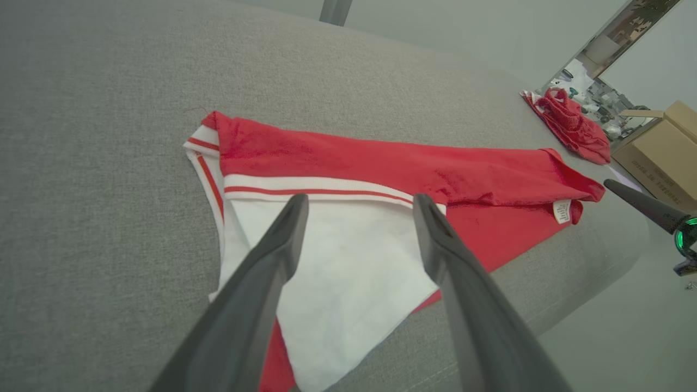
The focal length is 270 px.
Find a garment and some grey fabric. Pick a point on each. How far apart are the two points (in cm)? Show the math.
Garment: pixel (579, 134), depth ≈ 45.8 cm
Grey fabric: pixel (120, 67), depth ≈ 20.7 cm
Offset across the image ≈ 59.5 cm
Depth offset = 45.8 − 20.7 = 25.1 cm
Straight-line distance = √(offset across the image² + depth offset²) = √(59.5² + 25.1²) = 64.6 cm
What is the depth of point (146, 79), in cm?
20.9
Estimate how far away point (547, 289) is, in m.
0.278
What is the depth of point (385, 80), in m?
0.342
